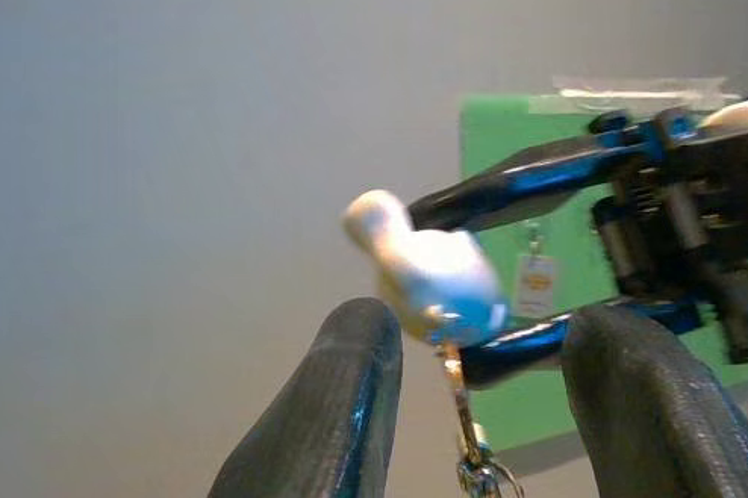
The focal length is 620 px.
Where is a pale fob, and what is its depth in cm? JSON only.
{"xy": [436, 276], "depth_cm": 13.8}
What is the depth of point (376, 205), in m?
0.15
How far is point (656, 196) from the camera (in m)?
0.18
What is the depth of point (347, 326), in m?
0.09
